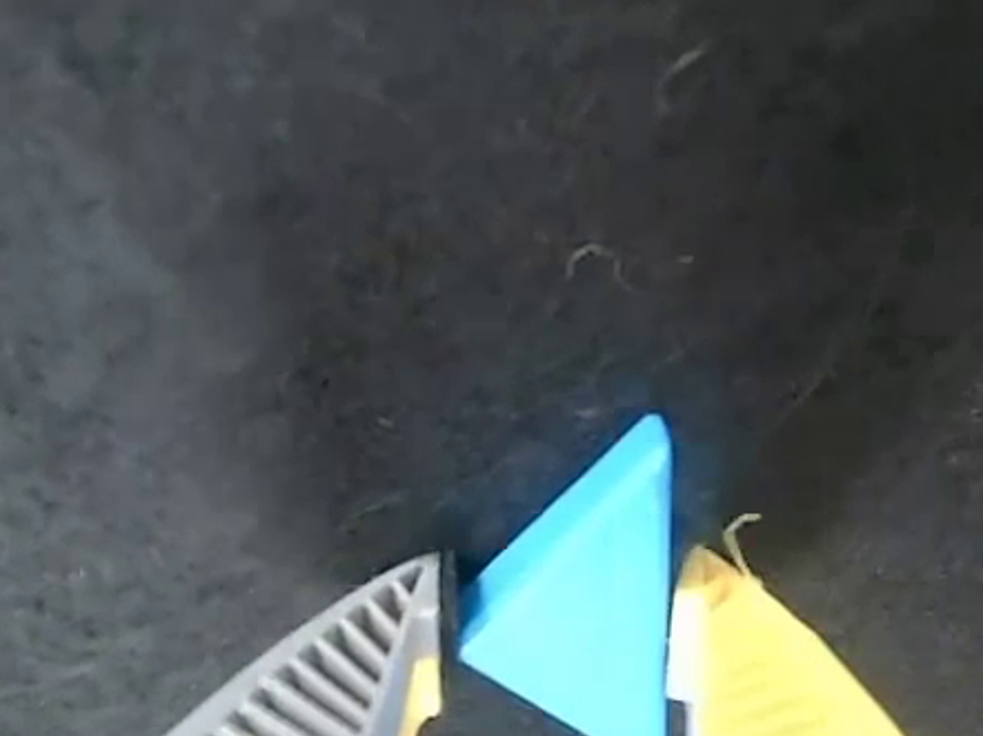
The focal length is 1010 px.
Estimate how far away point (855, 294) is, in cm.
11.5
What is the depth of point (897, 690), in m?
0.15
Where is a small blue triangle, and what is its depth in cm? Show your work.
Pixel: (586, 601)
Endpoints: (462, 590), (669, 596)
Size in the image = √((669 − 462)² + (596 − 590)²) = 207 px
Actual size ≈ 2.7 cm
Distance from the camera = focal length × actual size / size in the image = 1010 × 2.7 / 207 = 13.2 cm
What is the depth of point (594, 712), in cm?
13.3
